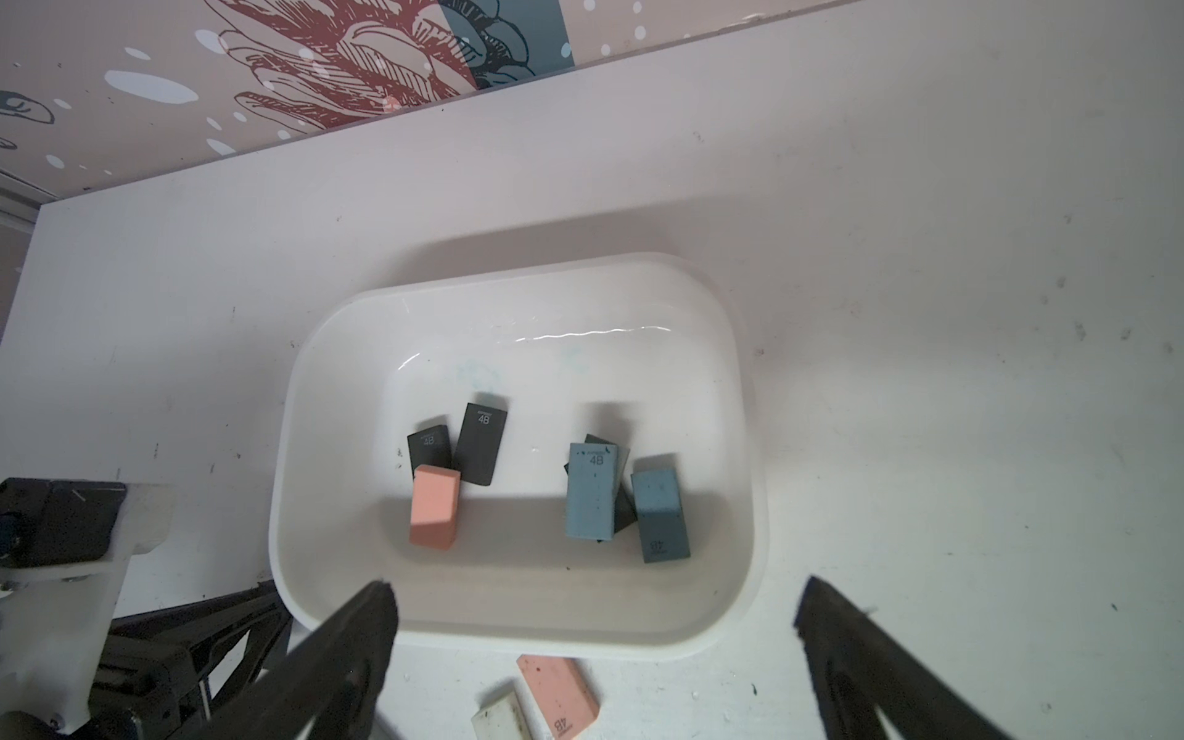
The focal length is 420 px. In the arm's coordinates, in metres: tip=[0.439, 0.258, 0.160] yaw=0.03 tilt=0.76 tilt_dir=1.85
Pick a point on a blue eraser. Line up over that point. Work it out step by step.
Blue eraser: at (655, 484)
Spot straight below the gripper: (653, 538)
Error right in the image: about 0.002 m
Error up in the image: about 0.026 m
Image right, in the arm's axes = (cos(yaw), sin(yaw)) = (cos(0.03), sin(0.03)) = (1.000, 0.030)
Image up, in the arm's axes = (-sin(yaw), cos(yaw)) = (-0.030, 1.000)
Move = error right * image right + error up * image up = 0.002 * (1.000, 0.030) + 0.026 * (-0.030, 1.000) = (0.001, 0.026) m
Target = tip + move = (0.439, 0.258) + (0.001, 0.026) = (0.440, 0.284) m
Length of the move = sqrt(0.001^2 + 0.026^2) = 0.026 m
Lined up to begin with (within 0.02 m)? 0.026 >= 0.02, so no
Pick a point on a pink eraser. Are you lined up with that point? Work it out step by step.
Pink eraser: at (561, 692)
Spot straight below the gripper: (653, 538)
Error right in the image: about -0.051 m
Error up in the image: about -0.073 m
Image right, in the arm's axes = (cos(yaw), sin(yaw)) = (cos(0.03), sin(0.03)) = (1.000, 0.030)
Image up, in the arm's axes = (-sin(yaw), cos(yaw)) = (-0.030, 1.000)
Move = error right * image right + error up * image up = -0.051 * (1.000, 0.030) + (-0.073) * (-0.030, 1.000) = (-0.049, -0.075) m
Target = tip + move = (0.439, 0.258) + (-0.049, -0.075) = (0.390, 0.183) m
Length of the move = sqrt((-0.049)^2 + (-0.075)^2) = 0.090 m
Lined up (within 0.02 m)? 0.090 >= 0.02, so no
